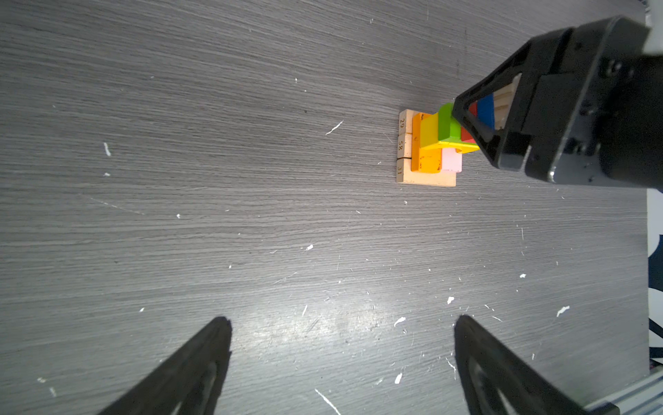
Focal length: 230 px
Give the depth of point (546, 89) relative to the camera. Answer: Around 12.0 cm.
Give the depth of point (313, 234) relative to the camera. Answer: Around 23.3 cm.
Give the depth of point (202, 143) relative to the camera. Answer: Around 20.0 cm.
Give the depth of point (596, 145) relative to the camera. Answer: Around 11.6 cm.
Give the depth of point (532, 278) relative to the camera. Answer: Around 34.4 cm.
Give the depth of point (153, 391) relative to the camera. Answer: Around 6.1 cm.
